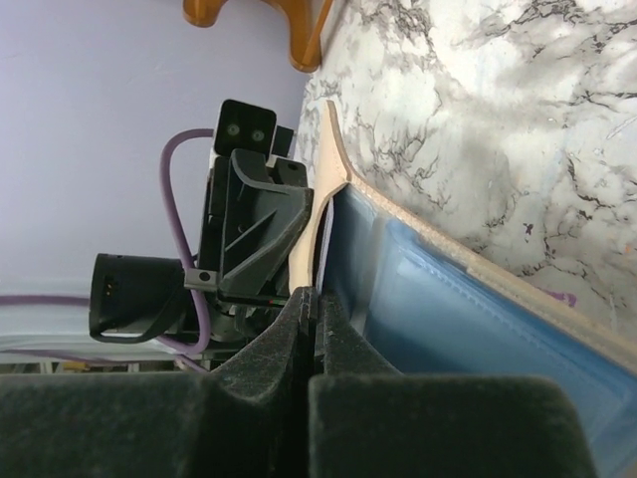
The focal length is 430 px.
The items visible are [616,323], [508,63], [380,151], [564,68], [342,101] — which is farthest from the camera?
[342,101]

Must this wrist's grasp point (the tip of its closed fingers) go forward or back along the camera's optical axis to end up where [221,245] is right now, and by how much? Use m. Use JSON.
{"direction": "forward", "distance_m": 0.105}

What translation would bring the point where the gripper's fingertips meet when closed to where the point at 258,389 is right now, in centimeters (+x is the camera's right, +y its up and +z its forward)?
(-1.0, -0.4, -8.1)

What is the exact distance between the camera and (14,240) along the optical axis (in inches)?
27.43

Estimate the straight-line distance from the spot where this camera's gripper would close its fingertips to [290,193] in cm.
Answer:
7.1

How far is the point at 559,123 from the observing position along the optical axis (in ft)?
0.611

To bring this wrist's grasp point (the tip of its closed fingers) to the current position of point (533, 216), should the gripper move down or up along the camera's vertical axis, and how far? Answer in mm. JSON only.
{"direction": "up", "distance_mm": 30}

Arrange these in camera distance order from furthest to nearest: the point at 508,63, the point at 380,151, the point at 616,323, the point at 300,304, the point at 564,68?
the point at 380,151 → the point at 508,63 → the point at 564,68 → the point at 616,323 → the point at 300,304

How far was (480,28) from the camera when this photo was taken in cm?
24.5

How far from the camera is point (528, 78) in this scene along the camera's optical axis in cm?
20.7

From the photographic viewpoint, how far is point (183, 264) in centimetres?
30.4

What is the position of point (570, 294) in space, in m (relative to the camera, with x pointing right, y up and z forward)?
(0.105, -0.023, 0.175)

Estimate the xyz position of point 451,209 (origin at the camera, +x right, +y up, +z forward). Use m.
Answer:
(0.082, 0.018, 0.263)

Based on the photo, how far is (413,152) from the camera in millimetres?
312

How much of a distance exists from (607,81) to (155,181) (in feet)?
2.178

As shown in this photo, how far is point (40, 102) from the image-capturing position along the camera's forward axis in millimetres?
625

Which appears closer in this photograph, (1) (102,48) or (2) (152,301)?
(2) (152,301)

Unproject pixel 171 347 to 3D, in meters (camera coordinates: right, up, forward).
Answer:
(-0.123, -0.091, 0.366)

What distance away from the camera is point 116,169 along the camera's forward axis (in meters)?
0.689

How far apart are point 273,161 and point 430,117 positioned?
0.119m

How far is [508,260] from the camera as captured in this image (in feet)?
0.694

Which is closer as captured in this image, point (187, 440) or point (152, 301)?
point (187, 440)

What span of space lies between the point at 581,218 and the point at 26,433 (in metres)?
0.192

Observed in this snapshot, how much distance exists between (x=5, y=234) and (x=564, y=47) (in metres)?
0.787

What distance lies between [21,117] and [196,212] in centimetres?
27.9

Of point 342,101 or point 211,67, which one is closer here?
point 342,101

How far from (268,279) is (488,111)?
15.1 centimetres
